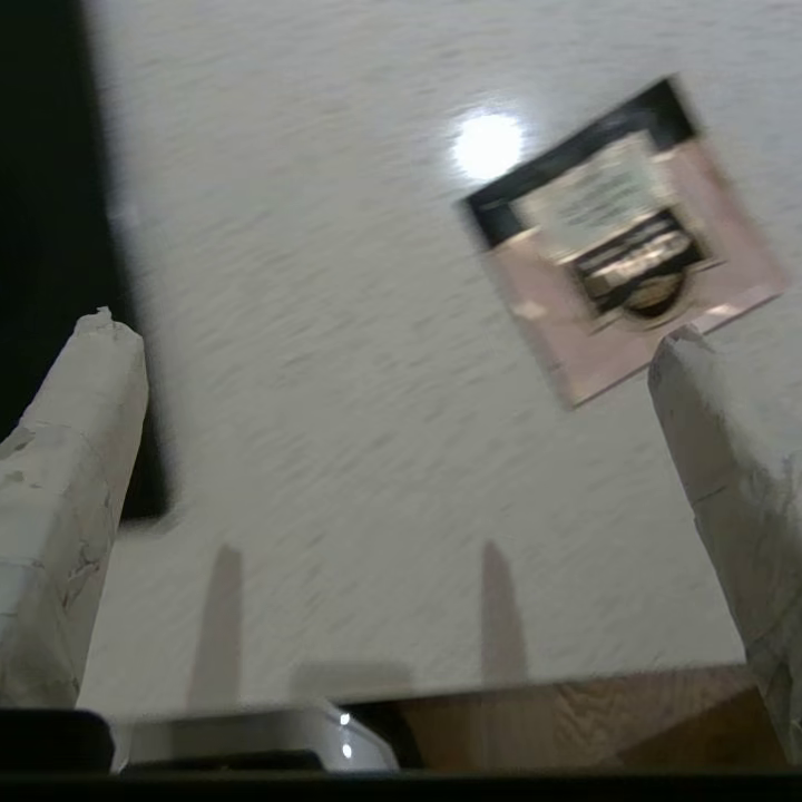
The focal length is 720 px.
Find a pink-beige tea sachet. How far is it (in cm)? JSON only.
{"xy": [620, 238], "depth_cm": 27.0}
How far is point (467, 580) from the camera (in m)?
0.277
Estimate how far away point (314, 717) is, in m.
0.284
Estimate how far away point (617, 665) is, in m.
0.271
